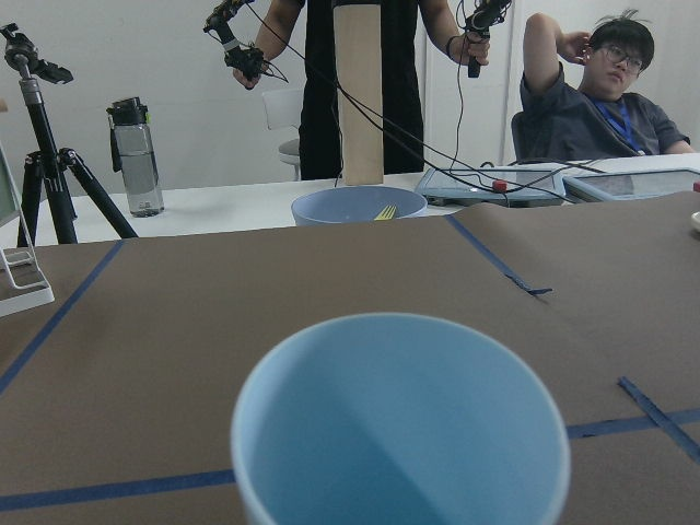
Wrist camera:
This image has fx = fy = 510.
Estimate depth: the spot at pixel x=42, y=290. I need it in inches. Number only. 17.9
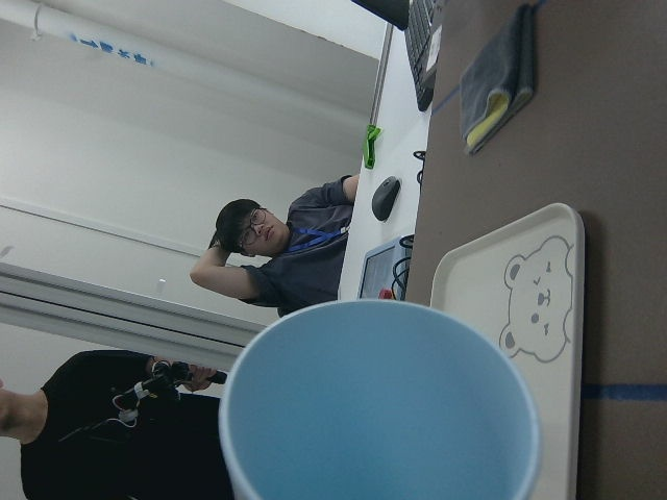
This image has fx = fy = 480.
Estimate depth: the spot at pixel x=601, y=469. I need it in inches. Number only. 12.1
